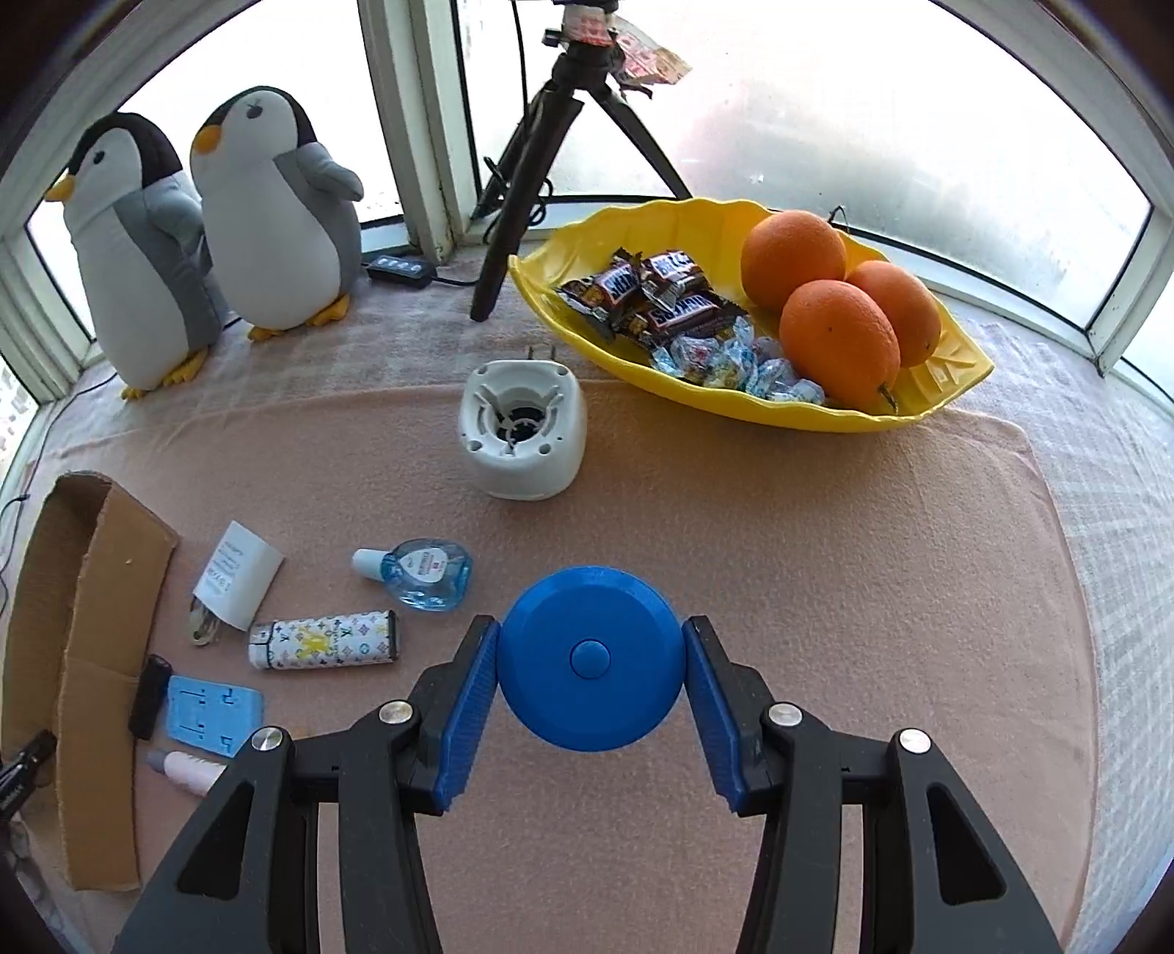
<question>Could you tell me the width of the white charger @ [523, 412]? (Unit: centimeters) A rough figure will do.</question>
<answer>5</answer>
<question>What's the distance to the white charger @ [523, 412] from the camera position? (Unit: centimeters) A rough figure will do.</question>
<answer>20</answer>
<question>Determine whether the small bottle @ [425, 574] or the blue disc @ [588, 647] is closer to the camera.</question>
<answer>blue disc</answer>
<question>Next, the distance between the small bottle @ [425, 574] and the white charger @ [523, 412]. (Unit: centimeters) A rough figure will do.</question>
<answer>8</answer>
